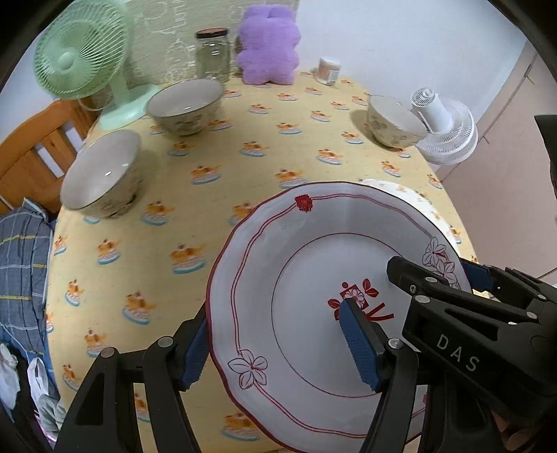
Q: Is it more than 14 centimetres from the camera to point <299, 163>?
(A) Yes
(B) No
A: A
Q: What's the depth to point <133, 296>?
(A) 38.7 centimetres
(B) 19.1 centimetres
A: B
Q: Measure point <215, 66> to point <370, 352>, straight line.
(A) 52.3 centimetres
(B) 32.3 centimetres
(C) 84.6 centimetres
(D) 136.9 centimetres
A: A
